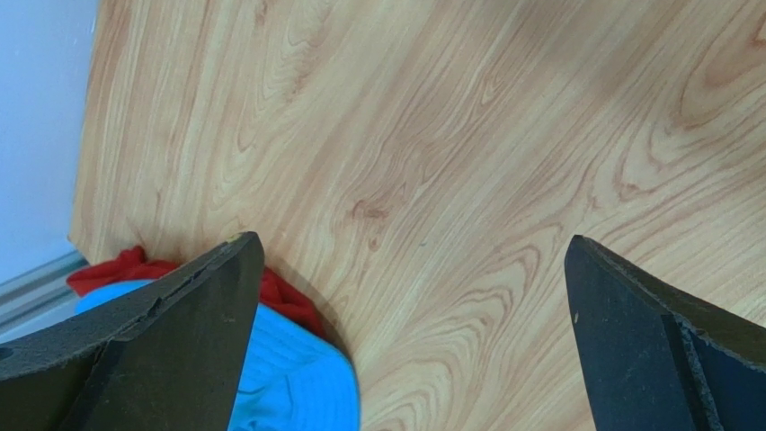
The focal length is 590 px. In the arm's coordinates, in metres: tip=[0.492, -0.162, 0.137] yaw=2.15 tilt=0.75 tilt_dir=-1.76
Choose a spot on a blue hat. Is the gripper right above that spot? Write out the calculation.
Blue hat: pixel (295, 420)
Spot straight below the gripper: (578, 133)
Error right in the picture ≈ -0.180 m
Error up in the picture ≈ -0.249 m
Picture right, in the arm's axes = (cos(yaw), sin(yaw)) = (cos(2.15), sin(2.15)) = (-0.547, 0.837)
Picture up, in the arm's axes = (-sin(yaw), cos(yaw)) = (-0.837, -0.547)
Move = error right · picture right + error up · picture up = -0.180 · (-0.547, 0.837) + (-0.249) · (-0.837, -0.547) = (0.307, -0.014) m
Goal = tip + move = (0.492, -0.162) + (0.307, -0.014) = (0.799, -0.176) m
Distance to move = √(0.307² + (-0.014)²) = 0.307 m
Lined up (within 0.02 m)? 0.307 ≥ 0.02, so no
